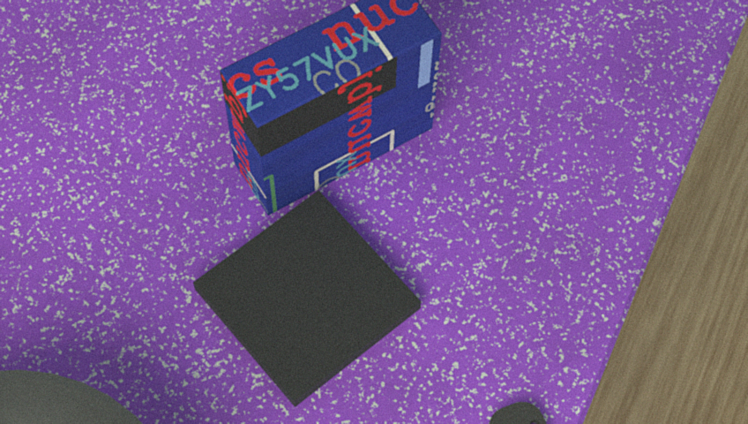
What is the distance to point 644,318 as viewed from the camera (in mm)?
1242

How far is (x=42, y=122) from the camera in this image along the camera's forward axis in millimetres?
617

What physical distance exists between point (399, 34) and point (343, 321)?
114 mm

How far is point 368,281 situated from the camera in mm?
578

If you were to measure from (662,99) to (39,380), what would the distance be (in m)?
0.287

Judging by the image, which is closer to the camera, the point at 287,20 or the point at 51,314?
the point at 51,314

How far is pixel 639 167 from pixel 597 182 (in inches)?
0.76

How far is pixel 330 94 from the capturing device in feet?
1.777

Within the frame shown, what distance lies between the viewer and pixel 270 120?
53.3cm

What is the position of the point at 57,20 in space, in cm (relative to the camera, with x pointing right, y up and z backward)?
(-13.9, 8.4, -63.9)

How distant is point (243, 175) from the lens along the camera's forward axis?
1.976 feet

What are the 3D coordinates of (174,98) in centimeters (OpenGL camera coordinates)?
(-8.6, 4.9, -62.3)

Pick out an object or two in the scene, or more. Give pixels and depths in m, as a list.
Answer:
- box (332,97): 0.544 m

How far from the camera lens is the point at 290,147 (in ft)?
1.834

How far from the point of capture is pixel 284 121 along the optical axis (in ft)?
1.768

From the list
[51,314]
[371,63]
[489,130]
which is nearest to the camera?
[371,63]

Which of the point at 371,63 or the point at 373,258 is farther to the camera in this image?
the point at 373,258

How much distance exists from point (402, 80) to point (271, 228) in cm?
8.2
